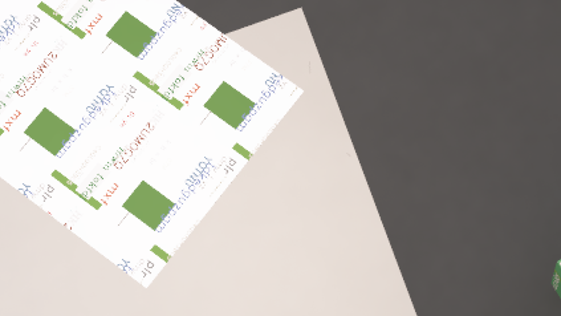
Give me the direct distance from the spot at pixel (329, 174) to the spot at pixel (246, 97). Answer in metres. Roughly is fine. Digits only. 0.1
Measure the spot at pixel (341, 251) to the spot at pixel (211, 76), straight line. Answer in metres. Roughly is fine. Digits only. 0.2
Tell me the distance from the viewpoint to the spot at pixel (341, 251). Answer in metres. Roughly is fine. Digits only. 1.4
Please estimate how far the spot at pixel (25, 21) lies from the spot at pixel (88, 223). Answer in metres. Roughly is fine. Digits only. 0.2
